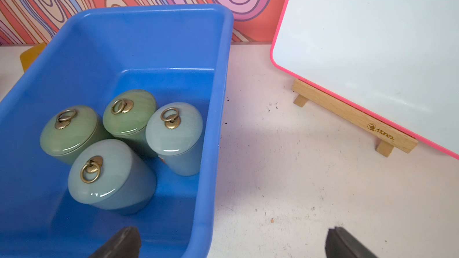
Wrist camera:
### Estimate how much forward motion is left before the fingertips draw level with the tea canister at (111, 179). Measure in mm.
~122 mm

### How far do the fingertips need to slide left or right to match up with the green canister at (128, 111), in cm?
16.0 cm left

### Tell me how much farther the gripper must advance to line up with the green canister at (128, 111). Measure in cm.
~19.9 cm

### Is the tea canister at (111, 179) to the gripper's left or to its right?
left

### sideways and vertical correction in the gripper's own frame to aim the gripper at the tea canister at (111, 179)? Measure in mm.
155 mm left; 71 mm down

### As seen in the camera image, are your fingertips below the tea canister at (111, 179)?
yes

